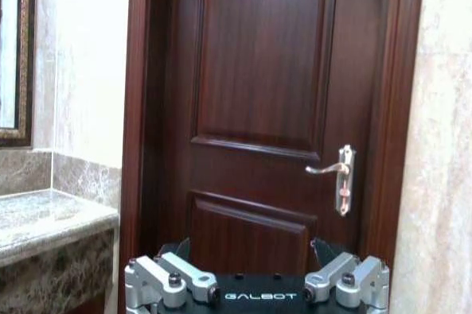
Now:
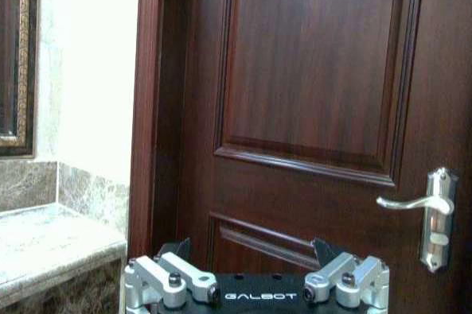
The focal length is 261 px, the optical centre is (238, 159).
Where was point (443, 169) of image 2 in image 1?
[348, 146]
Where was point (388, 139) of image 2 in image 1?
[314, 127]
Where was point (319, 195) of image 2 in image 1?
[270, 169]
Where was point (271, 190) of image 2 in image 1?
[235, 168]
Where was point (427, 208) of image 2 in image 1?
[338, 172]
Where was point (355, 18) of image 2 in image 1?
[292, 42]
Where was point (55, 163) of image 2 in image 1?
[50, 153]
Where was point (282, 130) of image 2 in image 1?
[243, 122]
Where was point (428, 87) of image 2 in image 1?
[338, 91]
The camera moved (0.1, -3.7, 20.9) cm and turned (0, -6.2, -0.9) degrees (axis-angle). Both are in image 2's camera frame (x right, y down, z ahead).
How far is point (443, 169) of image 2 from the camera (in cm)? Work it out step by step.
Same point in image 1: (348, 146)
Lens distortion: small
Without the rotation = (348, 146) rotated by (0, 6.2, 0.9) degrees = (383, 147)
Shift in x = 383 - 443 = -60 px
Pixels from centre = 383 - 238 = 145 px
Depth = (focal length · move right - pixels from centre · move ahead) / shift = (261 · 0.1 - 145 · 20.9) / (-60) = (26.1 - 3030.5) / (-60) = -3004.4 / (-60) = 50.1 cm
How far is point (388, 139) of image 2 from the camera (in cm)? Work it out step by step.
Same point in image 1: (314, 127)
Lens distortion: small, but non-square pixels can throw off triangulation
Depth ≈ 54.0 cm
